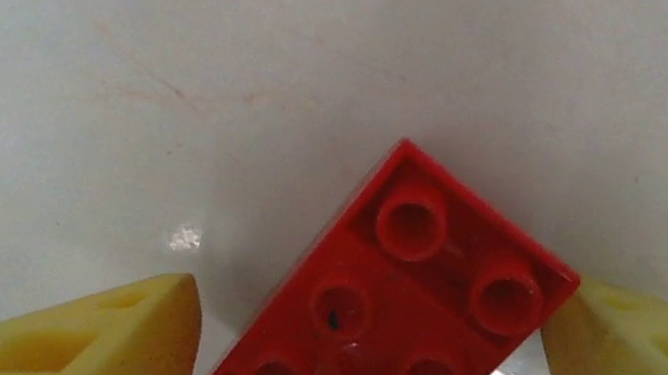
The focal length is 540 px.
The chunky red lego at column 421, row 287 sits 0.022 m from the gripper's fingertips.
